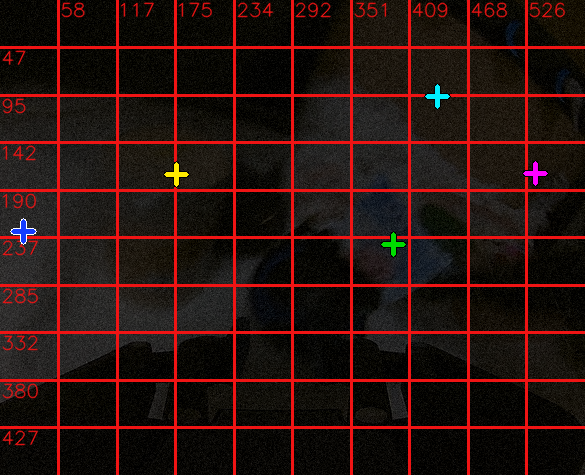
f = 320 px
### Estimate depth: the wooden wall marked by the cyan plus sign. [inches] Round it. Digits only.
15

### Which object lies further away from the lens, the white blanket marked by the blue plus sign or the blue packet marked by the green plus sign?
blue packet

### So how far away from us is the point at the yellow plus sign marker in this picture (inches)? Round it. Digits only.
6

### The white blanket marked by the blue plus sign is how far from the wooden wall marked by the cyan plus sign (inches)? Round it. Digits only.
20

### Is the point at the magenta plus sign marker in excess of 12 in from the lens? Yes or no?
yes

